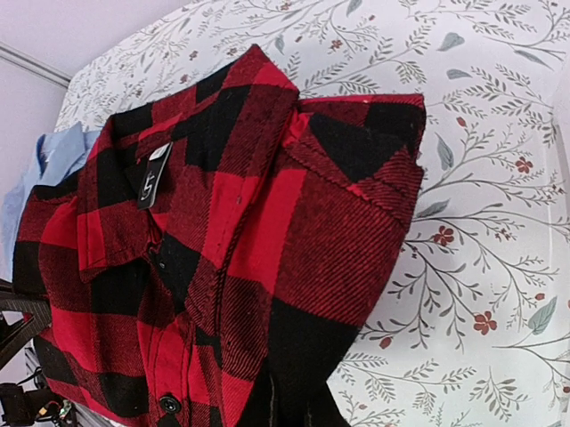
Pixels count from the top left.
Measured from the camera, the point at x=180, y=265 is 4.8 inches away.
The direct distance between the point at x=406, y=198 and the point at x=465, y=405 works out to 8.5 inches.
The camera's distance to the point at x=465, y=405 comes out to 6.9 inches.
